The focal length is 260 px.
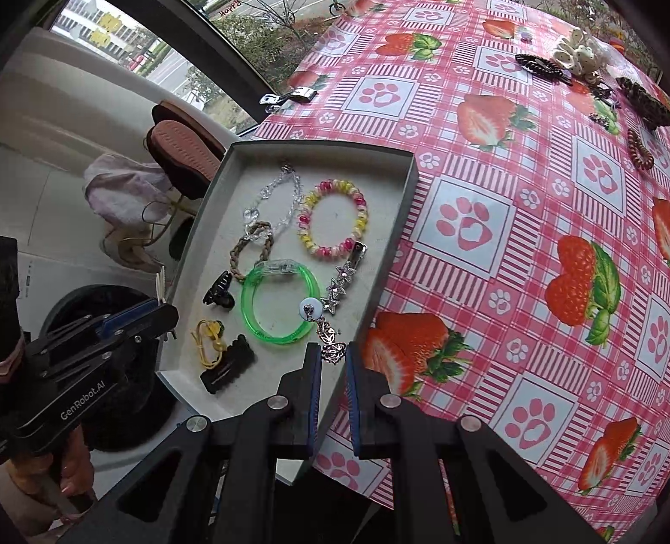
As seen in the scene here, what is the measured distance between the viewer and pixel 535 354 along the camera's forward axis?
0.156m

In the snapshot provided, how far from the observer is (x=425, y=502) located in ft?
0.126

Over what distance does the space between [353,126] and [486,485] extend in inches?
11.79

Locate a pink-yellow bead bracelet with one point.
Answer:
[333, 219]

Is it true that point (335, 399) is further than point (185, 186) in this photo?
No

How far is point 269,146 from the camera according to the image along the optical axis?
10.09 inches

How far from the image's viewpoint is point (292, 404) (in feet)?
0.262

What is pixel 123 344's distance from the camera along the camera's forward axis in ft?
0.376

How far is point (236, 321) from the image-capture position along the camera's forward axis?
25.3cm

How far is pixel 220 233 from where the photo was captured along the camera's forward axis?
290mm

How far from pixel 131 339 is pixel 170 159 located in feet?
1.414

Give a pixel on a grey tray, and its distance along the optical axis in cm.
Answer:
[402,215], 19.6 cm

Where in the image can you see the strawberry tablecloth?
[530, 249]

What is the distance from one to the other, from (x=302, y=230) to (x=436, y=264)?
0.120 metres

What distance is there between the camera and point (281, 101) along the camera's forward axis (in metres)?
0.320

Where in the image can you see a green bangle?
[279, 305]

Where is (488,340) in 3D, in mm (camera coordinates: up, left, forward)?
(-51, -118, 174)

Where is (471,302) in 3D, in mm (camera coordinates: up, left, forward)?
(-22, -106, 184)

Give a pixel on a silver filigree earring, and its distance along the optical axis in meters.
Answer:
(327, 335), 0.132 meters

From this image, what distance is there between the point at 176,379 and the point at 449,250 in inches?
12.86

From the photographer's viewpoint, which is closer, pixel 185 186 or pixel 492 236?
pixel 492 236

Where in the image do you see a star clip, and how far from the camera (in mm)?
[342,284], 215 mm

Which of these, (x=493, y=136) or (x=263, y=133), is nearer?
(x=493, y=136)
